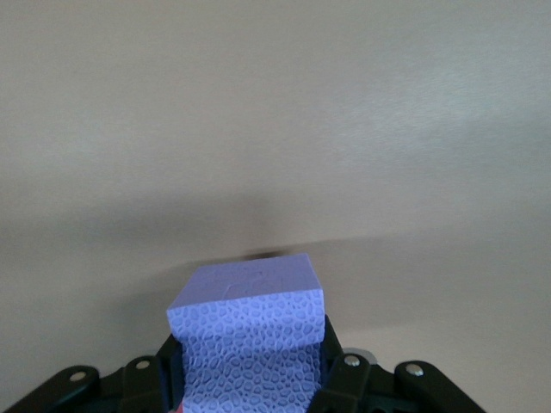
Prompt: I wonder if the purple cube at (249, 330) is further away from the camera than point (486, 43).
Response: No.

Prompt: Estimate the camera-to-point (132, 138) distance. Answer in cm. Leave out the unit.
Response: 21.3

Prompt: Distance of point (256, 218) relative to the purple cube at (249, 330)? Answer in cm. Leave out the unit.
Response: 9.8

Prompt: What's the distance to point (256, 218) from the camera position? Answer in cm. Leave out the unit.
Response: 21.5

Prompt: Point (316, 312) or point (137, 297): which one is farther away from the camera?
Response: point (137, 297)

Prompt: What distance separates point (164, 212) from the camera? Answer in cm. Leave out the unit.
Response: 21.7

